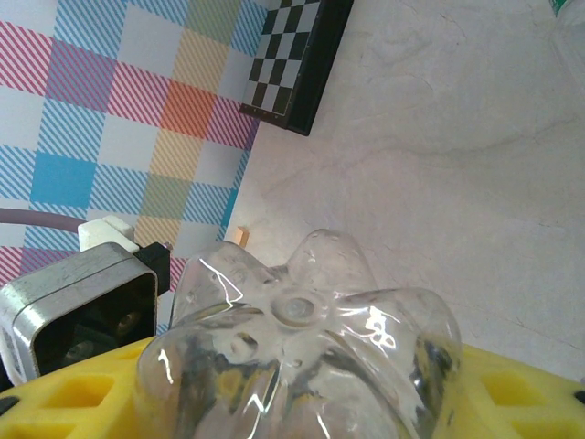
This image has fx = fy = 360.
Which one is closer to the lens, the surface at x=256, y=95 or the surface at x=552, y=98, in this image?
the surface at x=552, y=98

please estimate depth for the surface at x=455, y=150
0.344 meters

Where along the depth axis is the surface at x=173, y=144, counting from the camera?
0.670 meters

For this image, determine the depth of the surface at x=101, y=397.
0.068 meters

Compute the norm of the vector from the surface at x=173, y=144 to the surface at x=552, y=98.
0.578 meters

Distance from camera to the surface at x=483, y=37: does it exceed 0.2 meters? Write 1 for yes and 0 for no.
1

